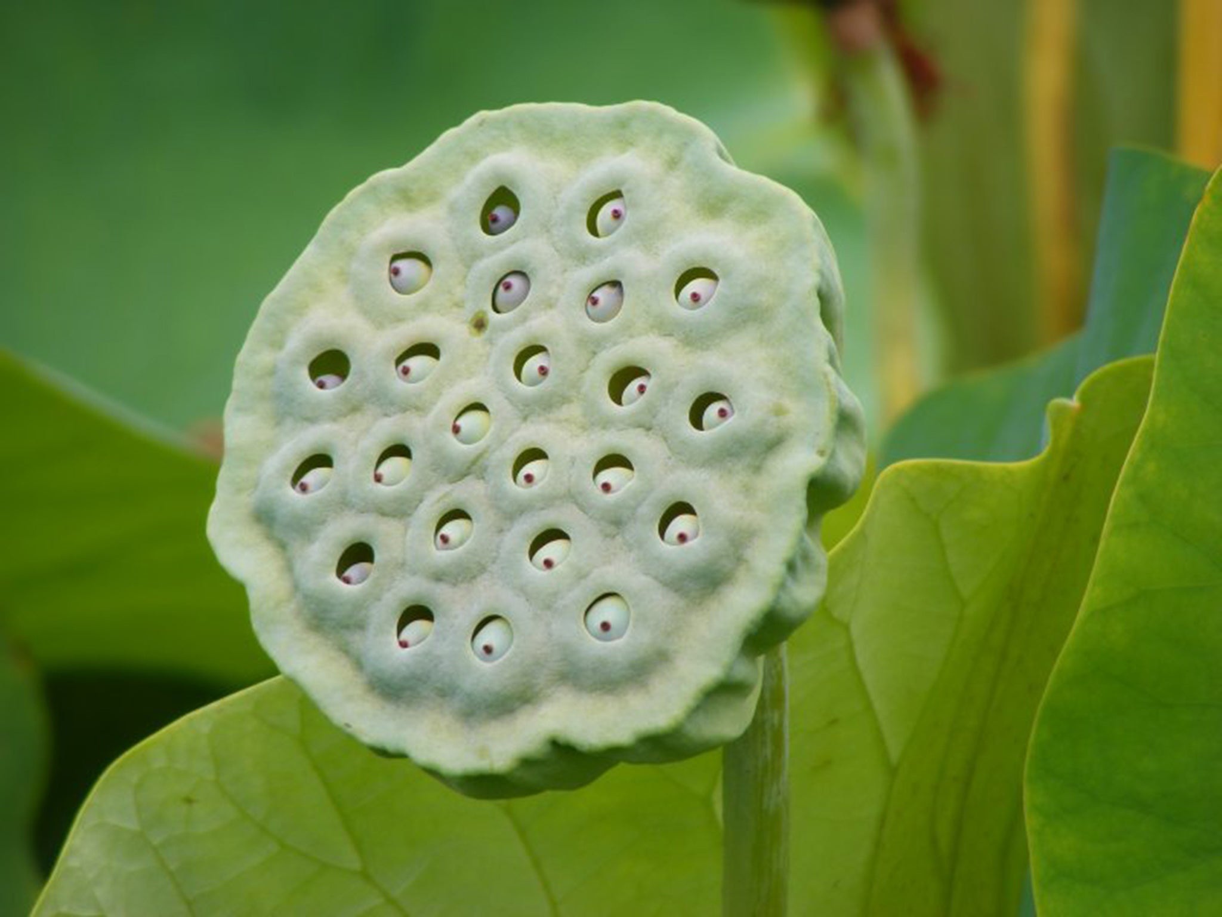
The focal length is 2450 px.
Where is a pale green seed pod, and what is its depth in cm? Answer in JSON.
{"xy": [551, 470], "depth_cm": 35.1}
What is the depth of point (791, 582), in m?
0.342
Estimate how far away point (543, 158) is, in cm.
36.8
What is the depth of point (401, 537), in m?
0.358
